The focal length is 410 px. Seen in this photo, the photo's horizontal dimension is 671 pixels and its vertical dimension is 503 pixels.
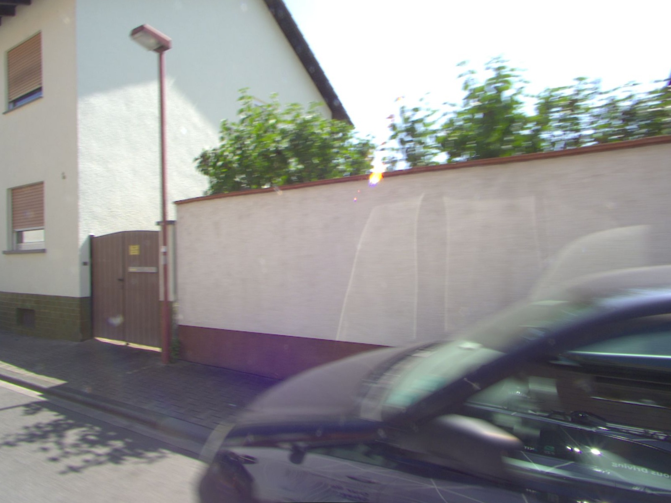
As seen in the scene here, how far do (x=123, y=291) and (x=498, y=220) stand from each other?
5883 millimetres

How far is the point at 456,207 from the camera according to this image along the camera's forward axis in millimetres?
3962

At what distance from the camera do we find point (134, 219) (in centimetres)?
797

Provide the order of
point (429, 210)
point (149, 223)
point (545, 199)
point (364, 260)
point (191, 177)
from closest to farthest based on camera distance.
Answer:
point (545, 199) < point (429, 210) < point (364, 260) < point (149, 223) < point (191, 177)

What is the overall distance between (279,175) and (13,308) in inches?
270

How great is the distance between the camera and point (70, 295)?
7.20 m

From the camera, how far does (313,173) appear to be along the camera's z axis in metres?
4.95

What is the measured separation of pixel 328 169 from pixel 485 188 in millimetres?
1869

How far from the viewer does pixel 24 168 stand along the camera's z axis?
320 inches

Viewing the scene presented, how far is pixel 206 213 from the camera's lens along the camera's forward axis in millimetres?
5496

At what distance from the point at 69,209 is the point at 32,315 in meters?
2.60

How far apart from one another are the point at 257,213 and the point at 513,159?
115 inches

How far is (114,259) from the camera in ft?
22.5

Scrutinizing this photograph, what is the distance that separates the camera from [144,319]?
6444 millimetres

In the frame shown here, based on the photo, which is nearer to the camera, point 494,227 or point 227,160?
point 494,227

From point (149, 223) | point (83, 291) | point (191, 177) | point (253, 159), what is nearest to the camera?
point (253, 159)

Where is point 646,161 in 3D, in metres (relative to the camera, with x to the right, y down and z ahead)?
(2.40, -0.67, 3.28)

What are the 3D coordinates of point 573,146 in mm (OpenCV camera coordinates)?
(2338, -996, 4147)

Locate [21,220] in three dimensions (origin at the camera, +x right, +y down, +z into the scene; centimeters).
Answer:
(-652, -61, 834)

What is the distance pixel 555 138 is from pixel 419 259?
5.98 feet

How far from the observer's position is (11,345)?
6975 mm

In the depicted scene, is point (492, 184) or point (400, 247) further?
point (400, 247)

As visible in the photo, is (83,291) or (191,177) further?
(191,177)
